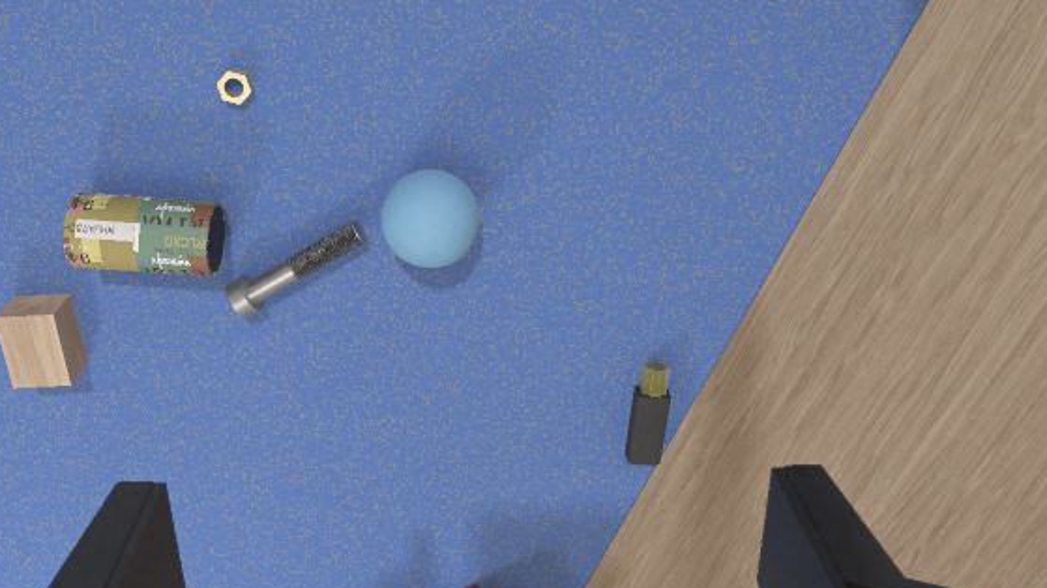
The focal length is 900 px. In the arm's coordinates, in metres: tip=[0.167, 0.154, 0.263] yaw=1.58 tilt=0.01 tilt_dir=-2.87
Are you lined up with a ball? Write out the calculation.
Ball: pixel (429, 218)
Spot straight below the gripper: (459, 84)
Offset right in the picture ≈ -0.014 m
Offset up in the picture ≈ -0.046 m
Picture right, in the arm's axes = (cos(yaw), sin(yaw)) = (cos(1.58), sin(1.58)) = (-0.009, 1.000)
Picture up, in the arm's axes = (-sin(yaw), cos(yaw)) = (-1.000, -0.009)
Move = offset right × picture right + offset up × picture up = -0.014 × (-0.009, 1.000) + (-0.046) × (-1.000, -0.009) = (0.046, -0.014) m
New position = tip + move = (0.167, 0.154) + (0.046, -0.014) = (0.213, 0.140) m
Length of the move = √(0.046² + (-0.014)²) = 0.048 m
Lined up (within 0.02 m)? 0.048 ≥ 0.02, so no
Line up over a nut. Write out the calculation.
Nut: pixel (231, 94)
Spot straight below the gripper: (459, 84)
Offset right in the picture ≈ -0.099 m
Offset up in the picture ≈ -0.001 m
Picture right, in the arm's axes = (cos(yaw), sin(yaw)) = (cos(1.58), sin(1.58)) = (-0.009, 1.000)
Picture up, in the arm's axes = (-sin(yaw), cos(yaw)) = (-1.000, -0.009)
Move = offset right × picture right + offset up × picture up = -0.099 × (-0.009, 1.000) + (-0.001) × (-1.000, -0.009) = (0.002, -0.099) m
New position = tip + move = (0.167, 0.154) + (0.002, -0.099) = (0.169, 0.055) m
Length of the move = √(0.002² + (-0.099)²) = 0.099 m
Lined up to begin with (within 0.02 m)? 0.099 ≥ 0.02, so no
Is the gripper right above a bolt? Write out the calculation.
Bolt: pixel (291, 270)
Spot straight below the gripper: (459, 84)
Offset right in the picture ≈ -0.079 m
Offset up in the picture ≈ -0.080 m
Picture right, in the arm's axes = (cos(yaw), sin(yaw)) = (cos(1.58), sin(1.58)) = (-0.009, 1.000)
Picture up, in the arm's axes = (-sin(yaw), cos(yaw)) = (-1.000, -0.009)
Move = offset right × picture right + offset up × picture up = -0.079 × (-0.009, 1.000) + (-0.080) × (-1.000, -0.009) = (0.081, -0.078) m
New position = tip + move = (0.167, 0.154) + (0.081, -0.078) = (0.248, 0.076) m
Length of the move = √(0.081² + (-0.078)²) = 0.112 m
Lined up (within 0.02 m)? 0.112 ≥ 0.02, so no
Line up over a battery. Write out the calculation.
Battery: pixel (145, 235)
Spot straight below the gripper: (459, 84)
Offset right in the picture ≈ -0.136 m
Offset up in the picture ≈ -0.054 m
Picture right, in the arm's axes = (cos(yaw), sin(yaw)) = (cos(1.58), sin(1.58)) = (-0.009, 1.000)
Picture up, in the arm's axes = (-sin(yaw), cos(yaw)) = (-1.000, -0.009)
Move = offset right × picture right + offset up × picture up = -0.136 × (-0.009, 1.000) + (-0.054) × (-1.000, -0.009) = (0.055, -0.136) m
New position = tip + move = (0.167, 0.154) + (0.055, -0.136) = (0.222, 0.018) m
Length of the move = √(0.055² + (-0.136)²) = 0.147 m
Lined up to begin with (within 0.02 m)? 0.147 ≥ 0.02, so no
